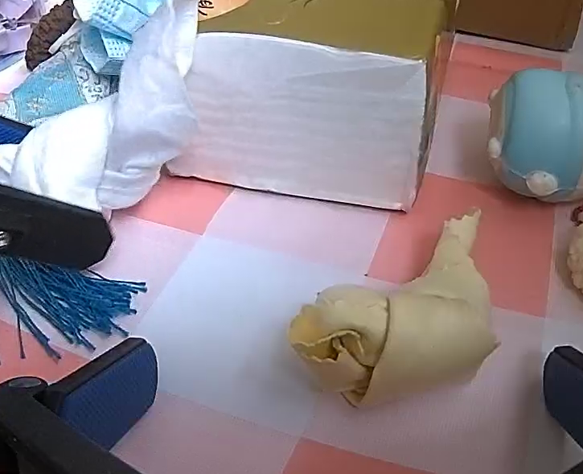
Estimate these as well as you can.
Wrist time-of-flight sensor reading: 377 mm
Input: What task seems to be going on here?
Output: The gripper seems to be moving in to pick up the pale yellow bundle.
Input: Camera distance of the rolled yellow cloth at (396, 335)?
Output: Approx. 0.13 meters.
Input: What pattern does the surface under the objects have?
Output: Pink, red and white checks
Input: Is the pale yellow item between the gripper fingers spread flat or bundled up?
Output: It is rolled and bundled up.
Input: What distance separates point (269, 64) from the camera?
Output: Approx. 0.17 meters.
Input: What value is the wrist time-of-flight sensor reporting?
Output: The wrist time-of-flight sensor is reporting 377 mm.
